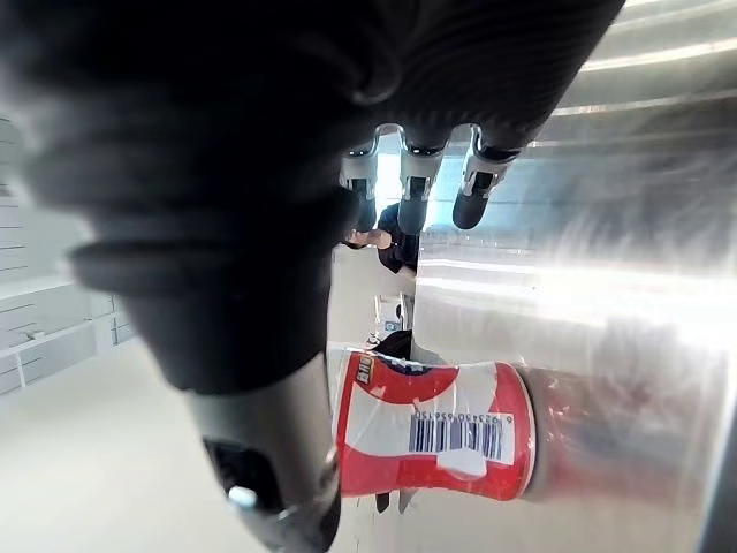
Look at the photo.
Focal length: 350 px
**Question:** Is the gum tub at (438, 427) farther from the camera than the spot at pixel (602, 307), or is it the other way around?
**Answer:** The gum tub at (438, 427) is further.

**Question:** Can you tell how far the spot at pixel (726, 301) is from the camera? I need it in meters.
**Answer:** 0.099 m from the camera.

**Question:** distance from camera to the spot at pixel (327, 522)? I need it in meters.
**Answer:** Its depth is about 0.080 m.

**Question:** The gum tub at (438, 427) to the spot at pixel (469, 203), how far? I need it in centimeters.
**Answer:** About 11.3 cm, straight-line.

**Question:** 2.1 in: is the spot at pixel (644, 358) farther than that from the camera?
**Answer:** Yes

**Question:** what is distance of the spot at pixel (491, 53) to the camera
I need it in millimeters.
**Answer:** About 69 mm.

